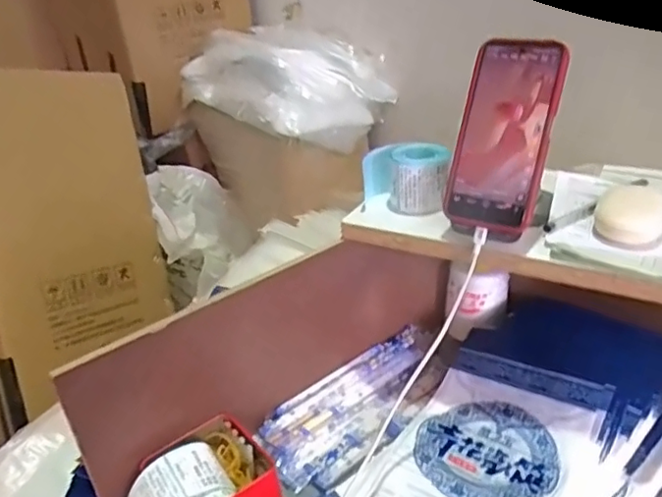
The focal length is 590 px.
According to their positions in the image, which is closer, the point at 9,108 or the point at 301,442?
the point at 301,442

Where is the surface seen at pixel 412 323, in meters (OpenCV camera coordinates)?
(0.099, 0.092, 0.726)

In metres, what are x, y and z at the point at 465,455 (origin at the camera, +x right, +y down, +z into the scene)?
(0.122, 0.188, 0.539)

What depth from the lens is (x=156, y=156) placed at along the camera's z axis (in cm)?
154.4

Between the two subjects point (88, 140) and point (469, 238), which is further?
point (88, 140)

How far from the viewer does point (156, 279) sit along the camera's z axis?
1249 mm

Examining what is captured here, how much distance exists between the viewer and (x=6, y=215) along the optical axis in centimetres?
98.2

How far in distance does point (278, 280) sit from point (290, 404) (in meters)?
0.138

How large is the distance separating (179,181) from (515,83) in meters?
1.088

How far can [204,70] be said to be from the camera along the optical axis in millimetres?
1439

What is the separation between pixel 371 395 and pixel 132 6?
3.634ft

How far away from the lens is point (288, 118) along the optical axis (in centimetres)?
120.4

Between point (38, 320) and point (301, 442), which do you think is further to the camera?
point (38, 320)

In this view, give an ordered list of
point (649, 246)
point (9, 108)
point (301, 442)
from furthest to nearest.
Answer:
point (9, 108), point (301, 442), point (649, 246)

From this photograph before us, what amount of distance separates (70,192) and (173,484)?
0.731m

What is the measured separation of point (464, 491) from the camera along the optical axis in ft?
1.644

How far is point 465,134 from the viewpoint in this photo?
0.539 metres

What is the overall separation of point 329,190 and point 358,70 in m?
0.271

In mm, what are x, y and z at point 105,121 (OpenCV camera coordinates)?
(-419, -237, 1103)

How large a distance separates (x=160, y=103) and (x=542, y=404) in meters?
1.269

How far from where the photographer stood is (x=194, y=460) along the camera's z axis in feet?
1.712

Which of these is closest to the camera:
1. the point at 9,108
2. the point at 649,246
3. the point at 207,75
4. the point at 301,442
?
the point at 649,246

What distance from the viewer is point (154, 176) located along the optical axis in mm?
1424
